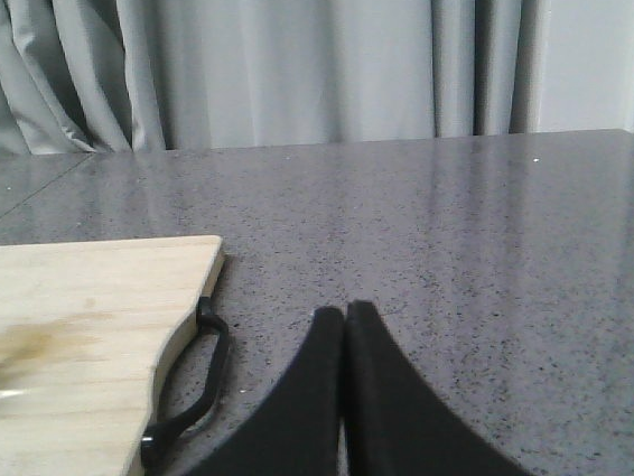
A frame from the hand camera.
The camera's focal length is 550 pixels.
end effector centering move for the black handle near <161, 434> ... left: 7.4 centimeters, down: 9.5 centimeters
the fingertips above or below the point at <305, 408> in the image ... above
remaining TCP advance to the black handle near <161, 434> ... 7.5 centimeters
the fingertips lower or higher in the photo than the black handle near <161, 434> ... higher
